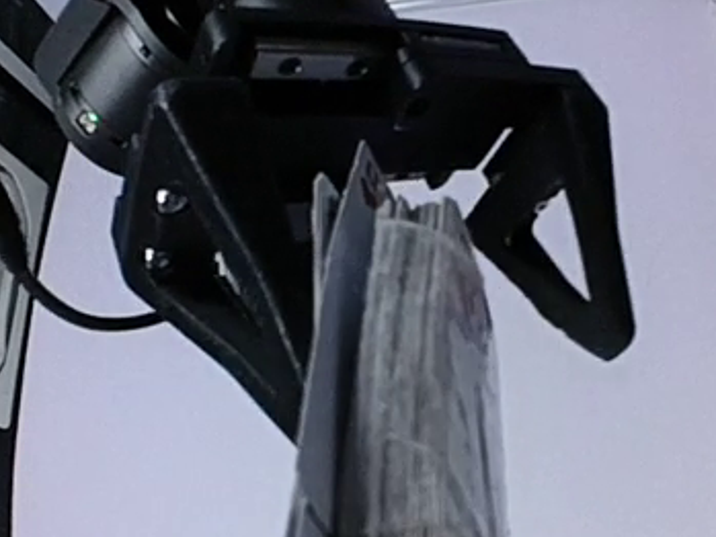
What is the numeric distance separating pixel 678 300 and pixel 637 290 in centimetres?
4.5

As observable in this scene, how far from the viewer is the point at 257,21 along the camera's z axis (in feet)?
0.52

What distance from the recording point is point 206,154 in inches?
5.30

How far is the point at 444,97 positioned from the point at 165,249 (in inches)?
3.19

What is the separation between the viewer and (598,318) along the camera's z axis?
186 millimetres

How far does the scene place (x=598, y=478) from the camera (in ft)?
2.10

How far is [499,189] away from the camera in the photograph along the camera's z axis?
0.716 ft

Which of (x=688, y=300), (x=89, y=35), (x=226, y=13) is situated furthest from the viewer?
(x=688, y=300)

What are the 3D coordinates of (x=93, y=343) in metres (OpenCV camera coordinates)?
(-0.353, 0.097, 0.885)

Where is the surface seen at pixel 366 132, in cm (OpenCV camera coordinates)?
(0.2, -3.7, 18.7)

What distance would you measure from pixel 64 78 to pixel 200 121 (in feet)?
0.48

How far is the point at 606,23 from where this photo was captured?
82.1cm

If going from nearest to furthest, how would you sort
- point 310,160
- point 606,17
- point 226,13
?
point 226,13
point 310,160
point 606,17

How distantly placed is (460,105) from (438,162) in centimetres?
2.7

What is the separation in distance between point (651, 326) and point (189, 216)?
62.0 centimetres

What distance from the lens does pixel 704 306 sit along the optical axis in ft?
2.18

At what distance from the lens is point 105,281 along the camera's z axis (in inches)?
36.08

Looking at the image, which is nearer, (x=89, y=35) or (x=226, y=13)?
(x=226, y=13)

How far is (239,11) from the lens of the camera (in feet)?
0.52

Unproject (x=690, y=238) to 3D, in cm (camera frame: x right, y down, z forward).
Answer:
(35.6, -3.3, 69.3)

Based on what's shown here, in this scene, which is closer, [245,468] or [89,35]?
[89,35]

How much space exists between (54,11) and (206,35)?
937mm

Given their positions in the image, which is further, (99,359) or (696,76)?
(99,359)
